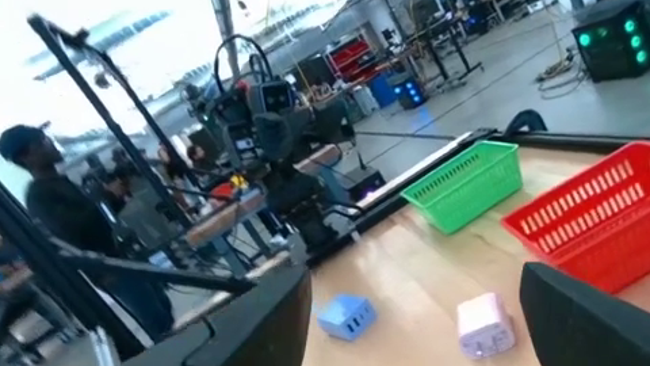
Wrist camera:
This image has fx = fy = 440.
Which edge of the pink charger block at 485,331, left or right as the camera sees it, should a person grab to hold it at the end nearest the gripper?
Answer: left
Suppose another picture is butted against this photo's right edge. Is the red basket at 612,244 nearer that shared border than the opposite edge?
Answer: yes
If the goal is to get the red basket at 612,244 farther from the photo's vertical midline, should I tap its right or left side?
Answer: left
